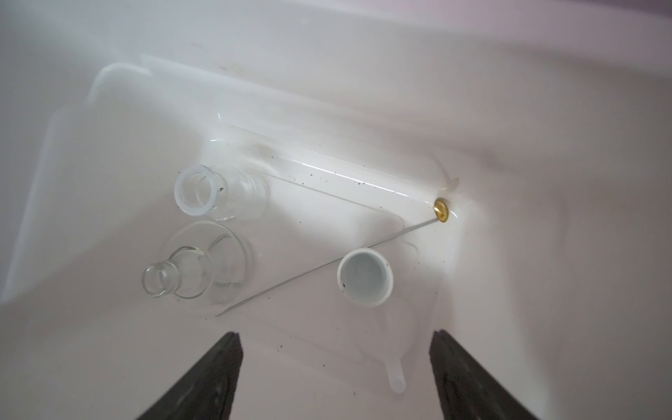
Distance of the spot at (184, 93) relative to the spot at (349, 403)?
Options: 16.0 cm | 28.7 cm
28.7 cm
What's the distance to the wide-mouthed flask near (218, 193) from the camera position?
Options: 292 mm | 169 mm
169 mm
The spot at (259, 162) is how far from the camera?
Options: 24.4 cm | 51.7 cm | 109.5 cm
24.4 cm
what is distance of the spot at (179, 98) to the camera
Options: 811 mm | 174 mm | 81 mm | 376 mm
174 mm
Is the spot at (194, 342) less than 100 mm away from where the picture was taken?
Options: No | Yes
No
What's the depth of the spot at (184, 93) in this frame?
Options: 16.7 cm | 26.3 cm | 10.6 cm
16.7 cm
